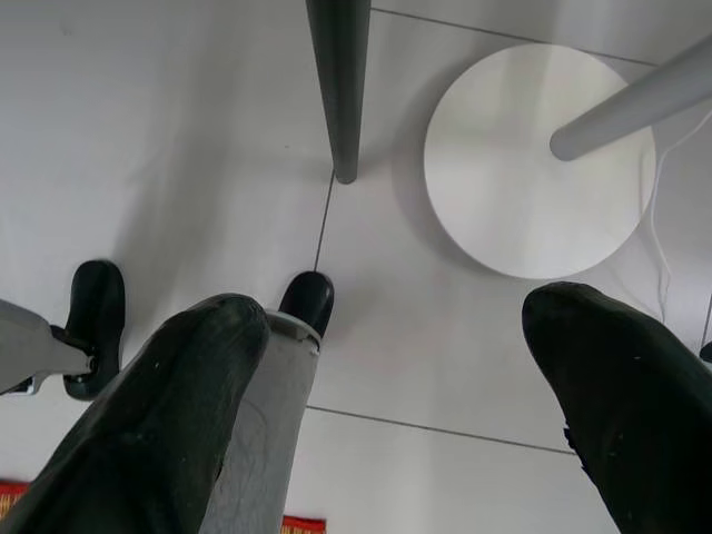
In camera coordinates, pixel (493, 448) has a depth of 0.648 m.
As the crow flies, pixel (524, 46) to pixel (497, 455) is 0.568 m.
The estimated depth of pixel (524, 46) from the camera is 0.597 m.
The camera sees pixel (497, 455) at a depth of 0.648 m.
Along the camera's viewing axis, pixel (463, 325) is 0.640 m out.
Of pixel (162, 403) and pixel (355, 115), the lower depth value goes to pixel (162, 403).
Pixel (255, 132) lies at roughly 0.623 m from the camera.
